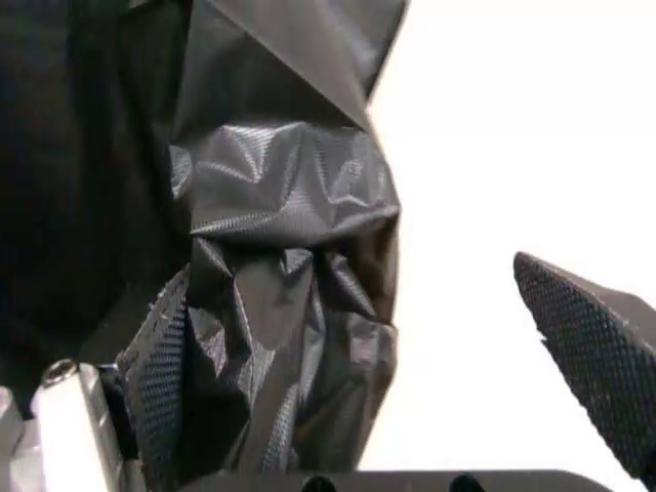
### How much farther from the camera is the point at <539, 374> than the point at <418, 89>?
by 49 millimeters

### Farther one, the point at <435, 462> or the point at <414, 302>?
Probably the point at <435, 462>.

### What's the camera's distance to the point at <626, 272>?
Maybe 232 millimeters.

